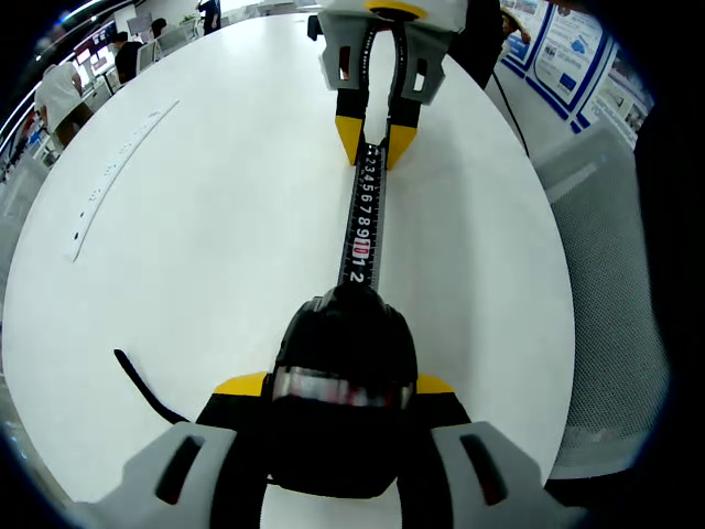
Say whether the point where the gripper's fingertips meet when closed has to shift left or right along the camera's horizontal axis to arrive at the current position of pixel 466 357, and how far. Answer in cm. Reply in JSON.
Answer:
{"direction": "right", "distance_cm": 8.5}

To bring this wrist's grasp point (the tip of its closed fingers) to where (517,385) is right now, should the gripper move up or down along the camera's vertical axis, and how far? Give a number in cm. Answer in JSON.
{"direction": "down", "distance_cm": 3.6}

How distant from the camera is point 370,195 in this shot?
15.6 cm

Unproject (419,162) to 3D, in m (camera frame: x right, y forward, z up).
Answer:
(0.077, 0.204, 0.106)

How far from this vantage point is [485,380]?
134mm

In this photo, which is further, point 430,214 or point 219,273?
point 430,214

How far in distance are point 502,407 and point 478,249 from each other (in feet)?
0.44

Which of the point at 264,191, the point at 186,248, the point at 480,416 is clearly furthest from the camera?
the point at 264,191

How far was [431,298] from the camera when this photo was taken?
0.15m

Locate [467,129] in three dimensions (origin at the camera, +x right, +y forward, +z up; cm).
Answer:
(17.8, 24.8, 19.7)

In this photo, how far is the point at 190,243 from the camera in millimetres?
154

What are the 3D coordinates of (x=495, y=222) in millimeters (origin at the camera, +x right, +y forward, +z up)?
(149, 187, 46)

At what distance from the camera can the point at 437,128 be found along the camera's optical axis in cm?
23.6

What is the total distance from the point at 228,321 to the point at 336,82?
0.18m

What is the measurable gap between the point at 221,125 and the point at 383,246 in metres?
0.24

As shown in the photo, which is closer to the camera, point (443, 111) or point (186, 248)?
point (186, 248)

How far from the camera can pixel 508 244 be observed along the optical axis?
0.18m

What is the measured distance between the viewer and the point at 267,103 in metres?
0.23

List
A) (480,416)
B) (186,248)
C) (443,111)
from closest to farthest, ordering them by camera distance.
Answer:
(480,416) < (186,248) < (443,111)

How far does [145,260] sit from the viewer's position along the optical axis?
0.14 metres

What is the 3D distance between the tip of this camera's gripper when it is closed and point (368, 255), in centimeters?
7.3

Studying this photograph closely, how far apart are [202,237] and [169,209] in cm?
5.7

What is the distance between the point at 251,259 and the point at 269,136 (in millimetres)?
140

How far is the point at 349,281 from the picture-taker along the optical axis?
0.14 meters

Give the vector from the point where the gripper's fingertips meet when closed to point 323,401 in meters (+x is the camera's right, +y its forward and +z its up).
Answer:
(-0.009, -0.051, 0.017)

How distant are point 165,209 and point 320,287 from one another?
0.16 metres

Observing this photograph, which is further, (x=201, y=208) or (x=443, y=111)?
(x=443, y=111)
